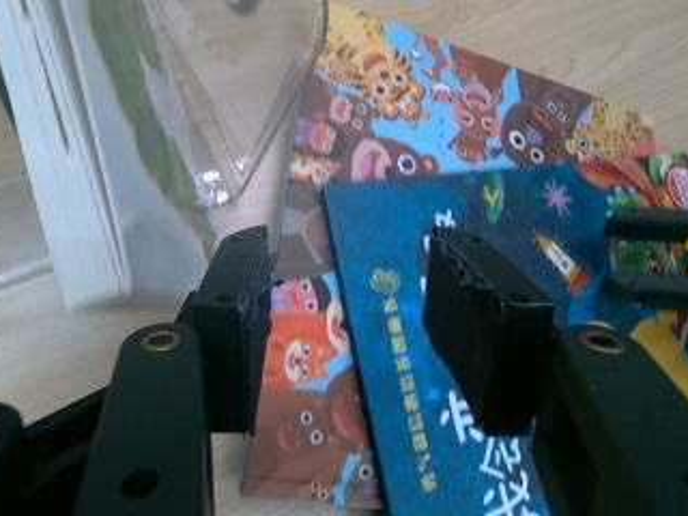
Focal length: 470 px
Query: What is the distance between the blue book seen at (x=405, y=340) and the surface at (x=446, y=93), measured point to point in inches?
Result: Somewhere around 6.0 inches.
Query: Depth difference? the surface at (x=446, y=93) vs. the surface at (x=332, y=312). I need it in inches.
Result: Approximately 2.2 inches.
Query: From where the camera is, is the surface at (x=407, y=383) the more distant one compared to the surface at (x=618, y=205)? Yes or no?
Result: No.
